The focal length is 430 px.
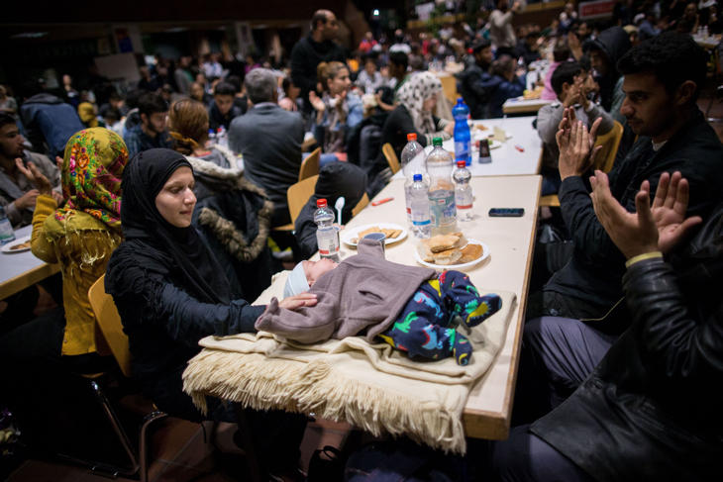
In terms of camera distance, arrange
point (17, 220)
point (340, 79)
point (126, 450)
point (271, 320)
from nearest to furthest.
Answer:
point (271, 320), point (126, 450), point (17, 220), point (340, 79)

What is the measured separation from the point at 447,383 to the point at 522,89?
19.4ft

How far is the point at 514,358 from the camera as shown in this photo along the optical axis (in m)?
1.09

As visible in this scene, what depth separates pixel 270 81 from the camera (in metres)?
3.65

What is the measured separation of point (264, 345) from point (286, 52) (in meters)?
19.1

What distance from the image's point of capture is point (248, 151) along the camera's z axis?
134 inches

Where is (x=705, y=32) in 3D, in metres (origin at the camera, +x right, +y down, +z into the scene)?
(3.10, -1.88, 3.87)

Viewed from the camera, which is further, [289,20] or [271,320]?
[289,20]

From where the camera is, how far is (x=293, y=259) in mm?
3646

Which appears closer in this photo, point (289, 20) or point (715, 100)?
point (715, 100)

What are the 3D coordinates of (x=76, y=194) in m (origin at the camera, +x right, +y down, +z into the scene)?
(-1.27, -0.21, 1.92)

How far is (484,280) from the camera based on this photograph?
1471mm

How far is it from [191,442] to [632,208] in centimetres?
227

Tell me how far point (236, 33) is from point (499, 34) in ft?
34.1

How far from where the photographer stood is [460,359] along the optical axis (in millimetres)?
1034

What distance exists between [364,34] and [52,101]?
1606 cm

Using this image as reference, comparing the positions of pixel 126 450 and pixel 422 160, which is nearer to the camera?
pixel 126 450

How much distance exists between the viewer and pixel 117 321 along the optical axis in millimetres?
1721

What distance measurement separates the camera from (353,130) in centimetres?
427

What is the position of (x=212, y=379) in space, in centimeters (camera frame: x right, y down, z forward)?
(-41, 38, 118)

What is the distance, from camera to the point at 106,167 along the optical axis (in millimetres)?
1958

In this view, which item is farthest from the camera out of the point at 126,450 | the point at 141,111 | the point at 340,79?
the point at 340,79

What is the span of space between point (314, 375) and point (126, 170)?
1191mm
